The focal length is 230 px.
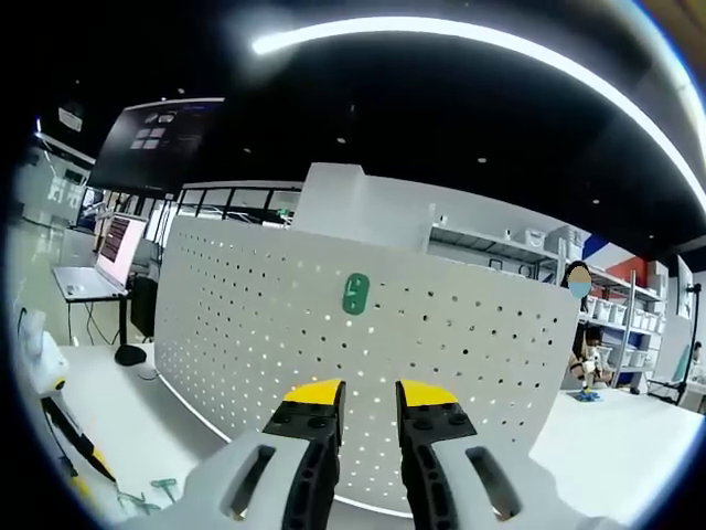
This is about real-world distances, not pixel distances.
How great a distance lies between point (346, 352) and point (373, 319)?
0.158 ft

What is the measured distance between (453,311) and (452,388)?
0.084 metres

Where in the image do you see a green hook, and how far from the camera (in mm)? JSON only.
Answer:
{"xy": [355, 294], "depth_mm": 252}

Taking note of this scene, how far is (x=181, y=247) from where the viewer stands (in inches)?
13.67

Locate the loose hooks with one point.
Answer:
(161,487)

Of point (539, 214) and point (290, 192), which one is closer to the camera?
point (539, 214)

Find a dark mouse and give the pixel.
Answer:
(130, 356)

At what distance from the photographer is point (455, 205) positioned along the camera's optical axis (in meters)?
2.686

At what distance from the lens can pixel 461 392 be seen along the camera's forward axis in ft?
0.697

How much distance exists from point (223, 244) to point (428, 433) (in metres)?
0.359

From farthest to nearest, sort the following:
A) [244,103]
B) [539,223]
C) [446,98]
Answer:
[539,223]
[244,103]
[446,98]

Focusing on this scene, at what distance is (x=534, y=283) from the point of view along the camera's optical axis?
8.18 inches

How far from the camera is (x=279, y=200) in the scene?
3843mm

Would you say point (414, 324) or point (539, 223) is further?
point (539, 223)

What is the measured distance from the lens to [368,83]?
1.619m

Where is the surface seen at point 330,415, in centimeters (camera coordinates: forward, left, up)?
(6.9, 1.2, -5.0)

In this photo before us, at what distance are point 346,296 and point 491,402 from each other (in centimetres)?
20.6

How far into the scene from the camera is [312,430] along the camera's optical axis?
6.1cm

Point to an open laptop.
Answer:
(97,269)

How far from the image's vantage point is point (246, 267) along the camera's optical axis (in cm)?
29.4

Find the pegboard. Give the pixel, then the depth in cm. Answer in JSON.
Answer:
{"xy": [243, 332], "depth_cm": 28.3}

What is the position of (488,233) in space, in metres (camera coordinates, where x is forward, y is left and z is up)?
(2.546, -1.497, 0.451)
